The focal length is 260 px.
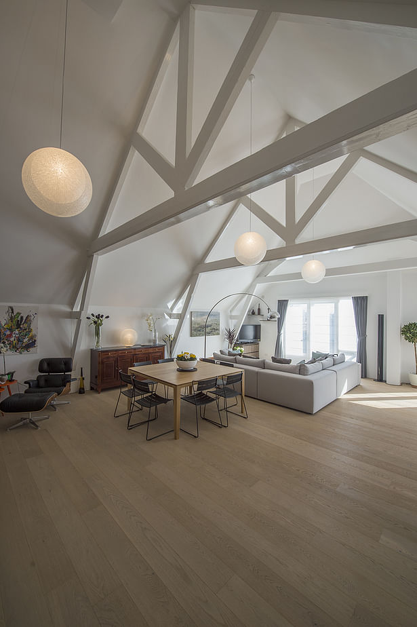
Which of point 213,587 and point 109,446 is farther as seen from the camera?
point 109,446

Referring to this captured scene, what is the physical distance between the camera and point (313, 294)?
8.61 metres

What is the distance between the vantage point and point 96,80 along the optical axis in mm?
3303

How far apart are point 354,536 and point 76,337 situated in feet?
18.2

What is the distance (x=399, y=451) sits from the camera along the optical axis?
3340mm

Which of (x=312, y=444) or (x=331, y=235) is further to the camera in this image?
(x=331, y=235)

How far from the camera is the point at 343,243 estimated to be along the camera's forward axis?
432 cm

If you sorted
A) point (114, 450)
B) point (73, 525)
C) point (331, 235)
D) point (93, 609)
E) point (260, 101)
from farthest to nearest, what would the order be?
1. point (331, 235)
2. point (260, 101)
3. point (114, 450)
4. point (73, 525)
5. point (93, 609)

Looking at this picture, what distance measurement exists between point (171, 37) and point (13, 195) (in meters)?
2.95

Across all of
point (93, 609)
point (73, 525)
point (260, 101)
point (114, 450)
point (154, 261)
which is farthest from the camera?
point (154, 261)

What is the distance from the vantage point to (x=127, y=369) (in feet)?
20.3

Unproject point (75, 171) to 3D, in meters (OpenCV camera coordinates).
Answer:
(-1.01, -1.08, 1.97)

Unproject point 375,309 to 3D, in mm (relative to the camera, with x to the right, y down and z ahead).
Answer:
(4712, -125, 7305)

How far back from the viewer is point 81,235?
4590 mm

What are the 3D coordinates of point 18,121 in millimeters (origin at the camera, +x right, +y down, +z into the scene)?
(-2319, -2340, 3158)

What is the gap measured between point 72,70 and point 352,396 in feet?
23.8

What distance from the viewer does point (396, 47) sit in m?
1.89

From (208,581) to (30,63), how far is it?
5098 mm

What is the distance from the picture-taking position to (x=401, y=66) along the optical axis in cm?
203

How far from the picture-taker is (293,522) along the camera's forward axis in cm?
216

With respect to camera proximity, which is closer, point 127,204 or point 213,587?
point 213,587

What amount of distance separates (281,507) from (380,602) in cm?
86

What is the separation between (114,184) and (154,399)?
3527mm
